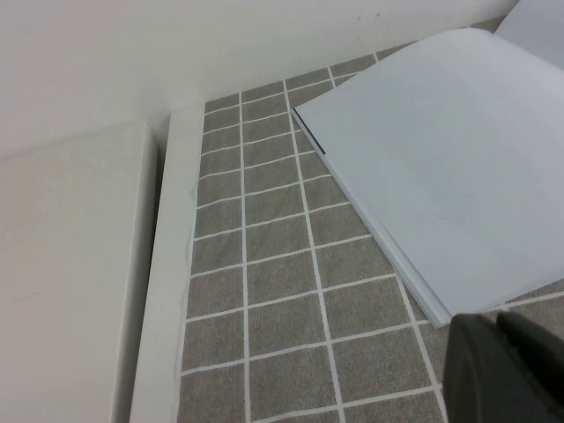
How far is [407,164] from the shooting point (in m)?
0.40

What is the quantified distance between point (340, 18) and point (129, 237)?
300 millimetres

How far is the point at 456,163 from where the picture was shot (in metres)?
0.39

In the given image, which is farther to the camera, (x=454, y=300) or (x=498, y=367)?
(x=454, y=300)

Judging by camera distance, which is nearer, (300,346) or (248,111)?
(300,346)

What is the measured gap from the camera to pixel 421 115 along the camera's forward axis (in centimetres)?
44.4

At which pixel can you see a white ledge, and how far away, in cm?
[80,264], 41.9 cm

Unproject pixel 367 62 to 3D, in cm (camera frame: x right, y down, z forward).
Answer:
(9.1, -16.2, 55.3)

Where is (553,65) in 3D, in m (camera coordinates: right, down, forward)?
(0.236, -0.131, 0.460)

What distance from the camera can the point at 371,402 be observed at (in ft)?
0.89

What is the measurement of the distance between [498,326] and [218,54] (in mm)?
488

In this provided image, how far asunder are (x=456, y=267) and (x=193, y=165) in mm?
262

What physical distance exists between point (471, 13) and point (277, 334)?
415 millimetres

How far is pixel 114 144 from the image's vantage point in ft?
1.83

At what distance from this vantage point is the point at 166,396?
307 mm

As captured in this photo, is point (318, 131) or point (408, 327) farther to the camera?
point (318, 131)

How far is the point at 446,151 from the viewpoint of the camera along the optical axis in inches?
15.89

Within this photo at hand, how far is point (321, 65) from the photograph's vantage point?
0.57 meters
